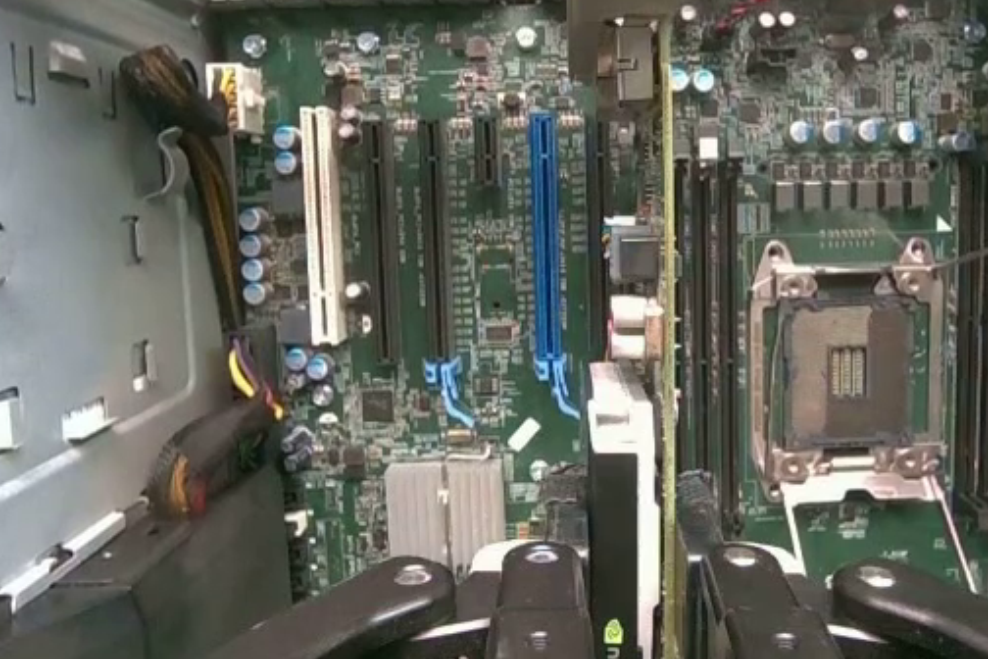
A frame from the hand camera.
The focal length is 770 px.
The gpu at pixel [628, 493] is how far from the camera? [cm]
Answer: 12.3 centimeters
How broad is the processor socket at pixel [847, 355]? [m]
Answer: 0.077 meters
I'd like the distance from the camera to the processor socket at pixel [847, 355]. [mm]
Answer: 301 millimeters
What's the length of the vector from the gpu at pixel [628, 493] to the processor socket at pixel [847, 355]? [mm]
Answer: 203 millimeters
